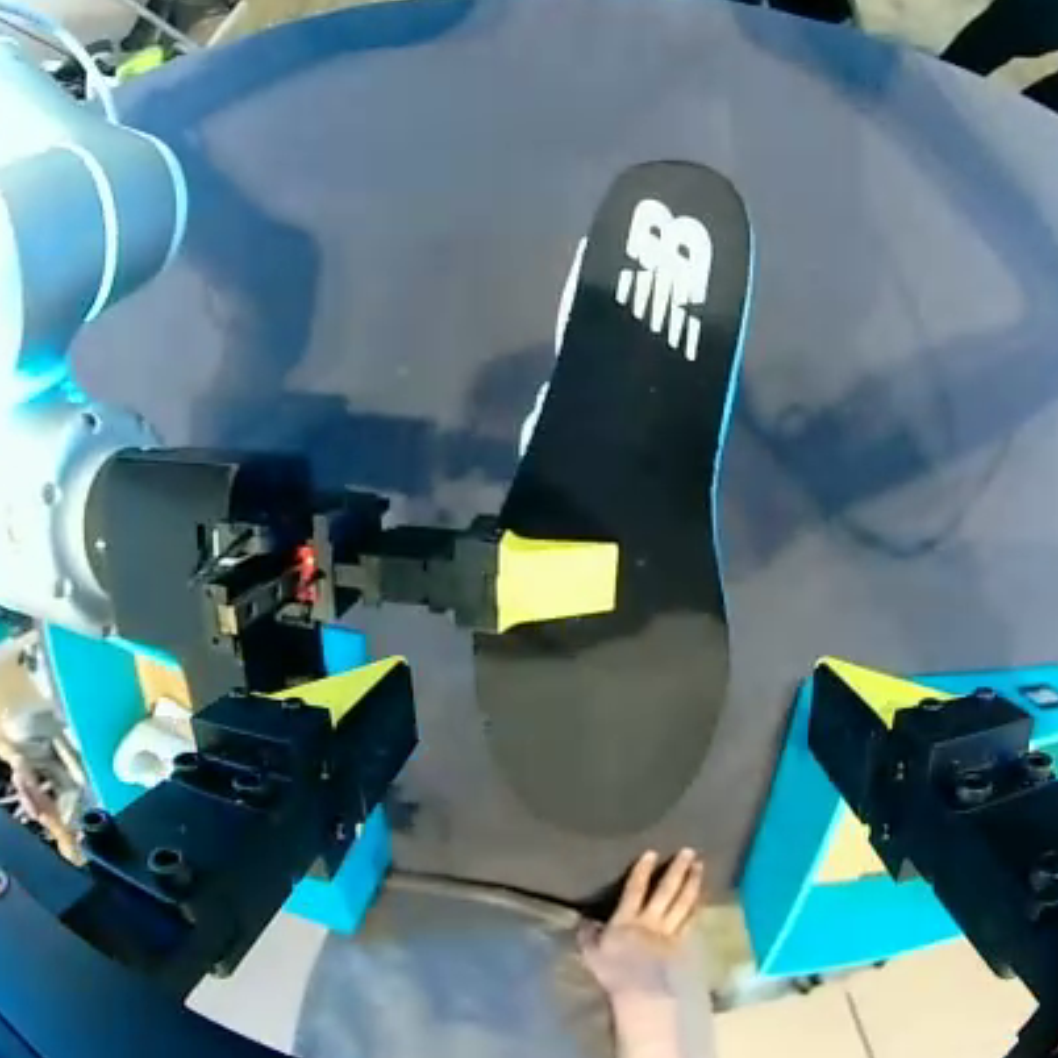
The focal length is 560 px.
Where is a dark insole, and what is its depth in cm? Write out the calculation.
Position in the image: (604, 706)
Opposite edges: (509, 492), (714, 503)
Span in the image = sqrt((714 - 509)^2 + (503 - 492)^2) = 205 px
Actual span: about 6.5 cm
Distance = focal length * actual span / span in the image = 560 * 6.5 / 205 = 17.8 cm
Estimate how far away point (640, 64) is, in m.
0.411
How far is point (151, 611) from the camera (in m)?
0.132
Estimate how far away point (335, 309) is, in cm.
43.7
